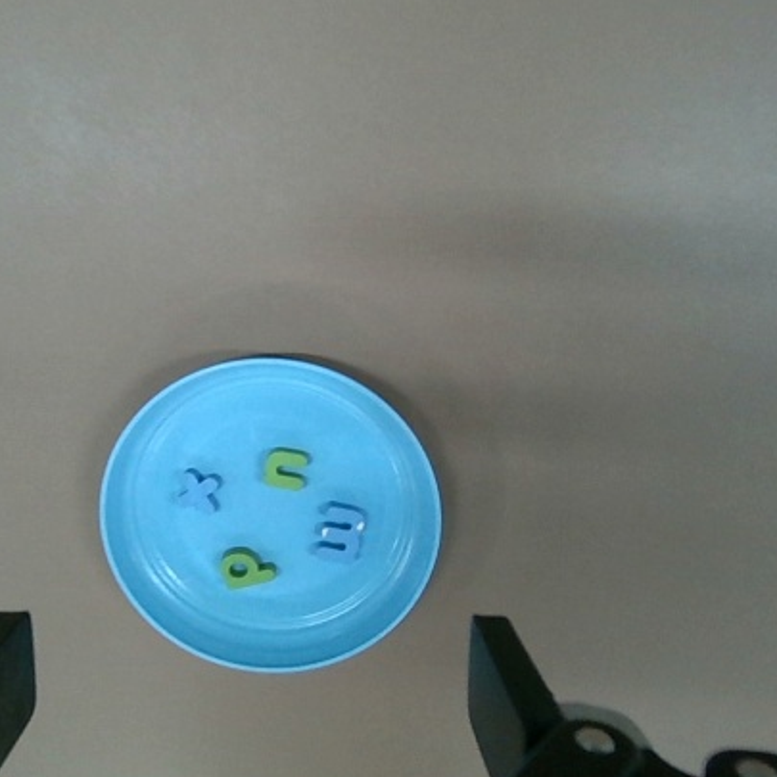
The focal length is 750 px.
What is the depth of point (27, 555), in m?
0.476
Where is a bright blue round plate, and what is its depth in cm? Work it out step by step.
Pixel: (273, 501)
Edge pixels: (100, 514), (440, 514)
Size in the image = 440 - 100 = 340 px
True size ~ 20.0 cm
Depth = focal length * true size / size in the image = 750 * 20.0 / 340 = 44.1 cm
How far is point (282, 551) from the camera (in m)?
0.463
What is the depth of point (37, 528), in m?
0.472
